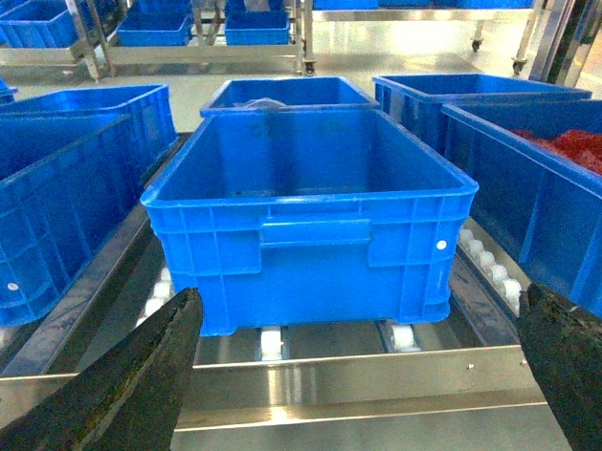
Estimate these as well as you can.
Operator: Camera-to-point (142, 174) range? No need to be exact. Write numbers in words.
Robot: Thirty-three inches
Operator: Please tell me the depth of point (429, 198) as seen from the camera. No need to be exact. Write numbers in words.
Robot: Fourteen inches
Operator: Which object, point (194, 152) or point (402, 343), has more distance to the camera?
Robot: Point (194, 152)
